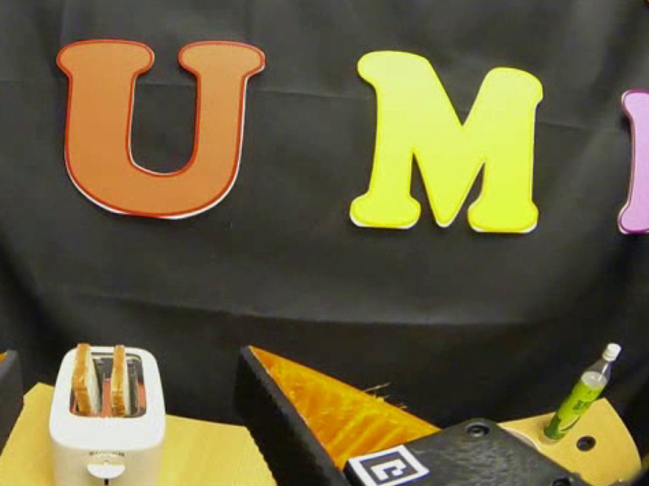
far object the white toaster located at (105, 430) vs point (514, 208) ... point (514, 208)
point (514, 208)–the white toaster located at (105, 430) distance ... 67.2 cm
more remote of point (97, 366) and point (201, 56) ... point (201, 56)
